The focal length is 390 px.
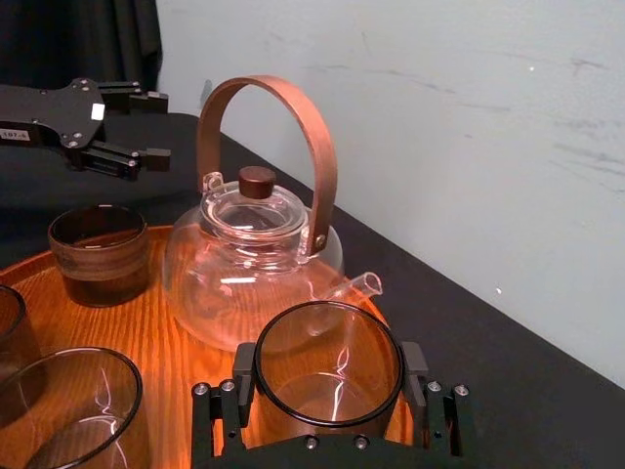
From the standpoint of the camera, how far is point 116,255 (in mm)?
290

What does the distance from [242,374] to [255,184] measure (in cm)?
14.4

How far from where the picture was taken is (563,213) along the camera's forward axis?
1.056 ft

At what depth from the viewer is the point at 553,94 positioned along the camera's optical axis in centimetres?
30.7

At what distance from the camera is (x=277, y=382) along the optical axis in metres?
0.189

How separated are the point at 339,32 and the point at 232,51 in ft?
0.859

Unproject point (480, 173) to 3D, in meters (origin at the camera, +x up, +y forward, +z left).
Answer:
(0.064, 0.369, -0.160)

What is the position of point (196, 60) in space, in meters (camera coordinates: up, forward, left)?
(0.357, 0.755, 0.233)

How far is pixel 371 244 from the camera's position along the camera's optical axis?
0.453m

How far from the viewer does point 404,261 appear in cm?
42.9

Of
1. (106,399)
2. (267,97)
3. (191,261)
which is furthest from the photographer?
(267,97)

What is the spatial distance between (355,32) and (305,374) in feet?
1.305

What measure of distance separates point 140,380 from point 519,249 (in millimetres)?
331

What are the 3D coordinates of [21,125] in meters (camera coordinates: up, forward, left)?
(0.087, 0.288, 0.221)

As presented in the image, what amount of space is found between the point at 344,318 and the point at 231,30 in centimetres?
61.1

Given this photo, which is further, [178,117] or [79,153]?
[178,117]

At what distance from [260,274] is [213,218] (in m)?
0.054

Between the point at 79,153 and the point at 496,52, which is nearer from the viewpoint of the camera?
the point at 79,153

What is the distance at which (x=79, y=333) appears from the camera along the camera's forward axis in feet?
0.933

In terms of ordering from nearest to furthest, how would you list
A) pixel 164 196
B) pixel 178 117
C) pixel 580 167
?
pixel 580 167 → pixel 164 196 → pixel 178 117

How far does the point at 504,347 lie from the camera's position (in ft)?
1.088

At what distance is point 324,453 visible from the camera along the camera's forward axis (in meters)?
0.119

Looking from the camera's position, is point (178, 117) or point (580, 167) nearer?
point (580, 167)
